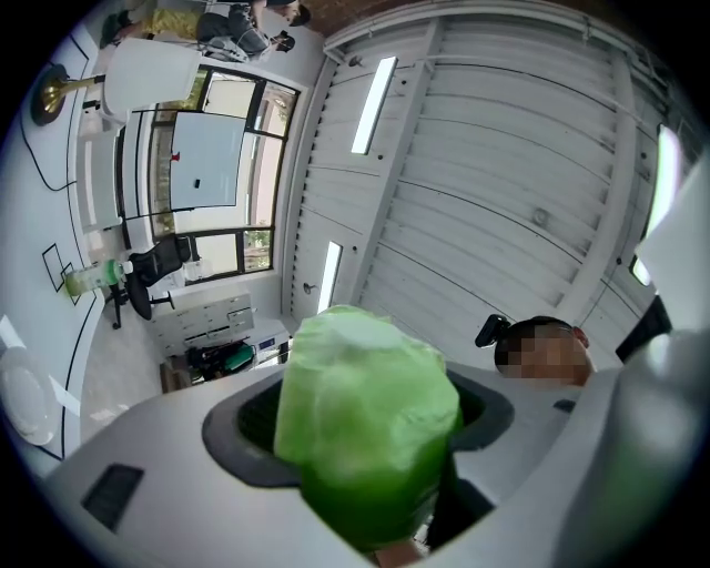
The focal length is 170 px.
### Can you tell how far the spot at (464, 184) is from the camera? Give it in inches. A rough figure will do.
47

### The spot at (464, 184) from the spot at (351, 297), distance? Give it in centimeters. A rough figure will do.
175

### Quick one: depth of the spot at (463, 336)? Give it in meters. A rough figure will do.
1.48

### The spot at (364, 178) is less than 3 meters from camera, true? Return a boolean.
True

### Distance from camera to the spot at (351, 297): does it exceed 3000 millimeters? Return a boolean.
False

